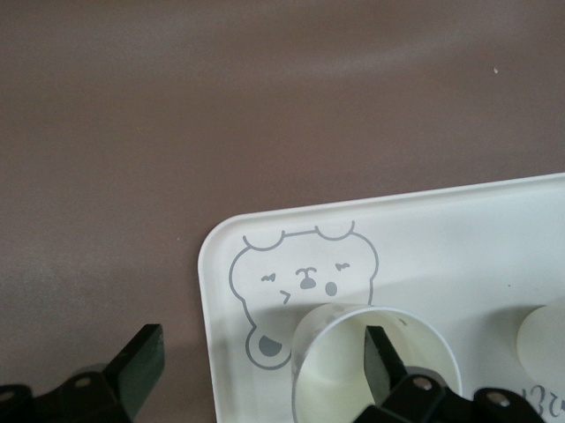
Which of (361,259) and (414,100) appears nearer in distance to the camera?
(361,259)

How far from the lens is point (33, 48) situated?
23.5cm

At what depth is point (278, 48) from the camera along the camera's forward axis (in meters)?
0.252

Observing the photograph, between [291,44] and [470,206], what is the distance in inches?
7.05

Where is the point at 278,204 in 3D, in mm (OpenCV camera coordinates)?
(-5, -8, 239)

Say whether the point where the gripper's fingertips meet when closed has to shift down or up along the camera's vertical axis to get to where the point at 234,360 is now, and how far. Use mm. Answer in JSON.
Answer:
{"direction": "down", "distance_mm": 33}

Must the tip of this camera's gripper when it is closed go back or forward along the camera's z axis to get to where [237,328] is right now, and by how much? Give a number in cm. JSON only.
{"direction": "forward", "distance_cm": 6.0}

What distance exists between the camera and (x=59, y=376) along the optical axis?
21.4cm

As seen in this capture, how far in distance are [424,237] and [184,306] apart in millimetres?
173

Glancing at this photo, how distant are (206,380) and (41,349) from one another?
0.345ft

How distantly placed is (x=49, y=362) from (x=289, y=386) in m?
0.153

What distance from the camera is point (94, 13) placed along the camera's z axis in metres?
0.242

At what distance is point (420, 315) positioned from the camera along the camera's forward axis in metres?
0.238

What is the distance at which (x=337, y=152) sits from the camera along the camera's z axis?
0.248 m

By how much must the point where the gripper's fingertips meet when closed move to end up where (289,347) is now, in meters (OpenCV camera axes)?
(0.013, 0.026, 0.062)

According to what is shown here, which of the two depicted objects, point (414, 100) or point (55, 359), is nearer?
point (55, 359)

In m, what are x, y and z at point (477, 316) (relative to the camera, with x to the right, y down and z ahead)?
(0.137, 0.072, 0.242)

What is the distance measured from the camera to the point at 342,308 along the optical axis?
0.222 m

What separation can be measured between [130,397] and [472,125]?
27.8 cm

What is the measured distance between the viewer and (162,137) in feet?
0.777

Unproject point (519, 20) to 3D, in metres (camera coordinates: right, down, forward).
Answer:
(0.190, -0.158, 0.276)

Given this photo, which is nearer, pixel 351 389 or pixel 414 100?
pixel 351 389

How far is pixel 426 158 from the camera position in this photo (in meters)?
0.254

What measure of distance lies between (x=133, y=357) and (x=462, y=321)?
21.6 cm

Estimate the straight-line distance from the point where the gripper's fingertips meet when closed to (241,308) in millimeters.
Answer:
64
